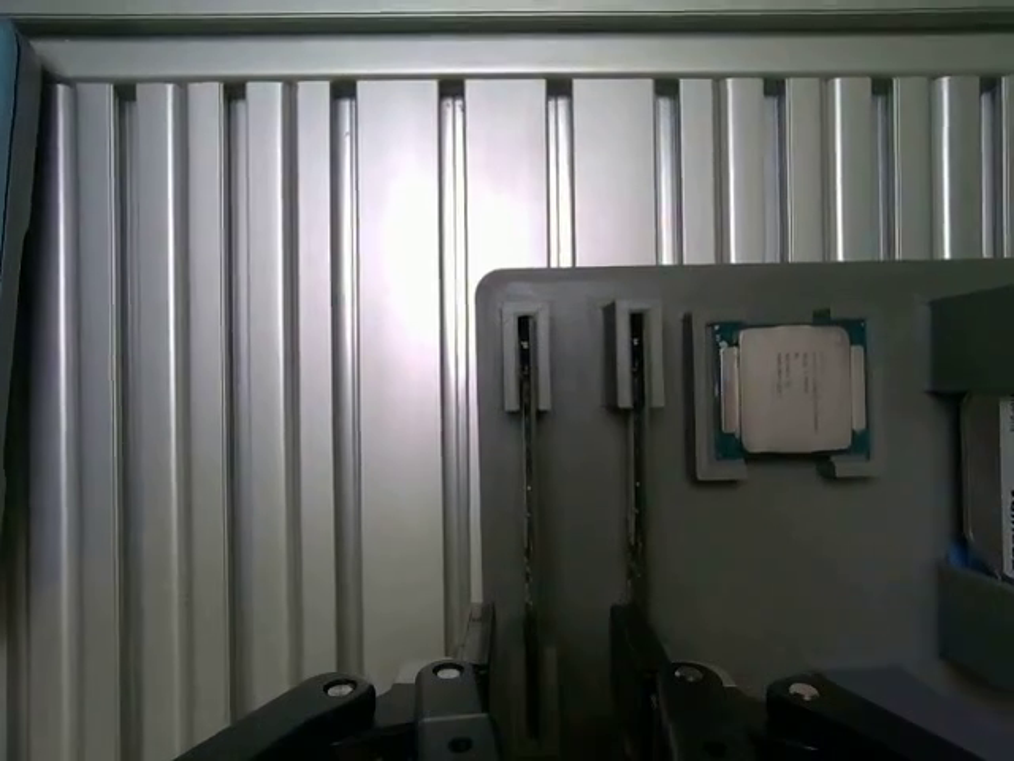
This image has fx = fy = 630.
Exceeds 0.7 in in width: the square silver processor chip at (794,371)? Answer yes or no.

yes

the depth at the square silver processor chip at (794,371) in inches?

Close to 8.2 in.

